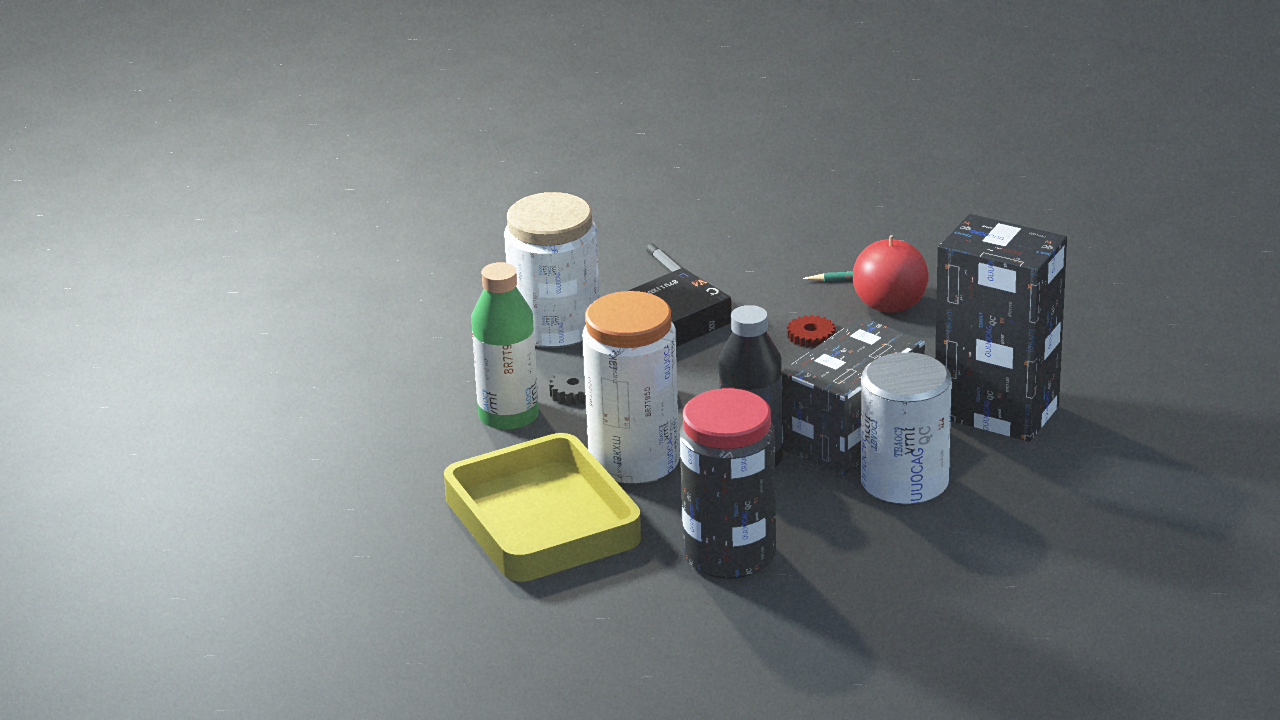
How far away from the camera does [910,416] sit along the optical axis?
7.990 ft

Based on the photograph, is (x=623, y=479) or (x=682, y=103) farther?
(x=682, y=103)

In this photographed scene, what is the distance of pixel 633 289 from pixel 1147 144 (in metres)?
0.607

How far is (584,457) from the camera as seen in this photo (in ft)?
8.261

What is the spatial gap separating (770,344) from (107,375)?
0.632 m

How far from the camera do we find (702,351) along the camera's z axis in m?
2.707

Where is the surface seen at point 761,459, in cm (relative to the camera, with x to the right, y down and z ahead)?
(9.6, 7.9, 235.2)

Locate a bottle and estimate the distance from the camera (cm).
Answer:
(504, 351), 256.5 cm

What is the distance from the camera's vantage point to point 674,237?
288.8 centimetres

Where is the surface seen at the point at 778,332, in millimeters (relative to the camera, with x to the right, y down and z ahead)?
(127, -25, 2731)

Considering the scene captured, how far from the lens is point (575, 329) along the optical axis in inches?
106.64

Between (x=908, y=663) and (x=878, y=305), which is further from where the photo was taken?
(x=878, y=305)

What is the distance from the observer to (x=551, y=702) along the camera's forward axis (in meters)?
2.278

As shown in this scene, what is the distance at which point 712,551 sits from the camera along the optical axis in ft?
7.838

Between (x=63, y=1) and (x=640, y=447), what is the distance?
1.220 meters

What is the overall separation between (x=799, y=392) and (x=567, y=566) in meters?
0.258

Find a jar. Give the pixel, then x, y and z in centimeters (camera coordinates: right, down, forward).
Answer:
(554, 263), at (-7.7, -8.7, 266.7)

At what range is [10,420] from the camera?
2647 mm

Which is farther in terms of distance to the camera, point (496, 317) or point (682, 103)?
point (682, 103)
